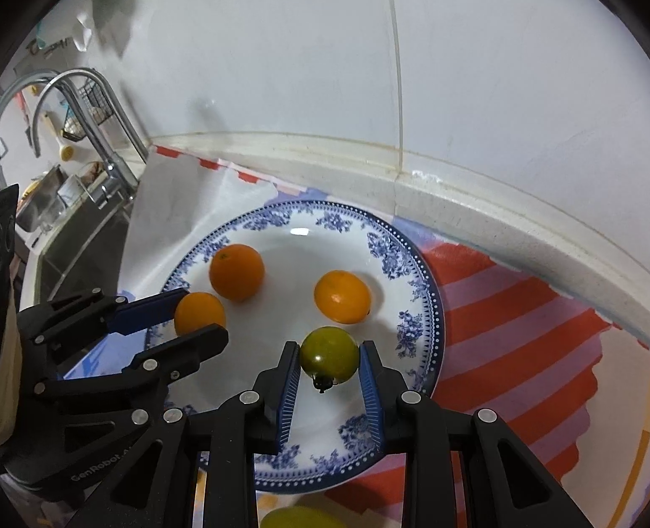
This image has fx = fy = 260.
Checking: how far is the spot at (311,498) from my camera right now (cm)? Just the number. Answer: 10.1
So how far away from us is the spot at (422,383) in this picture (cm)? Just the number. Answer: 12.1
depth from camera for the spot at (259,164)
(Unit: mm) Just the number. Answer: 250
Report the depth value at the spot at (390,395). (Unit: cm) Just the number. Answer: 7.5
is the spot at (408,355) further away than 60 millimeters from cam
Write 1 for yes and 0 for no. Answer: 1
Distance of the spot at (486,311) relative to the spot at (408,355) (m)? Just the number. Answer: 0.066
